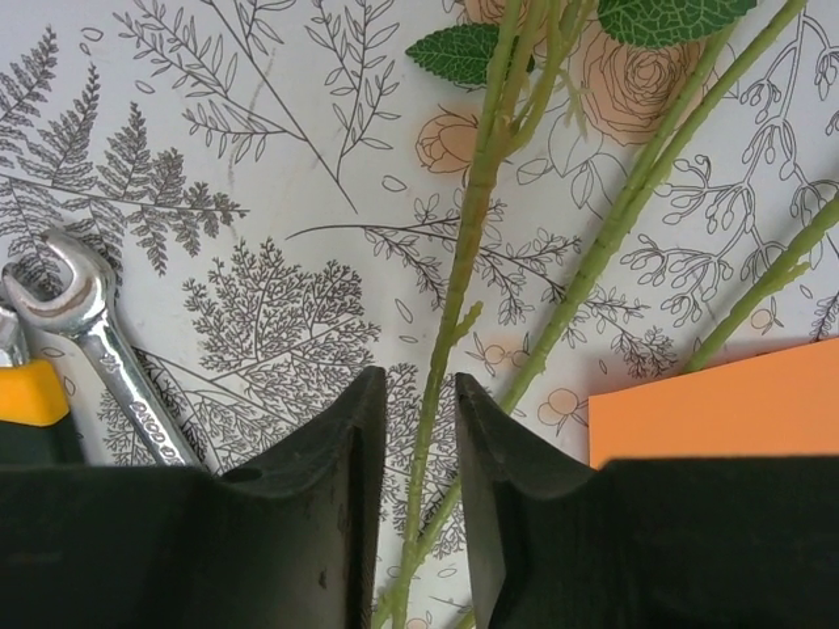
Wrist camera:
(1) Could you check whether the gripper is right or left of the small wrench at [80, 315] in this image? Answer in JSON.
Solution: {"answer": "right"}
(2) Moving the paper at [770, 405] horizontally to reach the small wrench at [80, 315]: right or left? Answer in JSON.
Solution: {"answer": "left"}
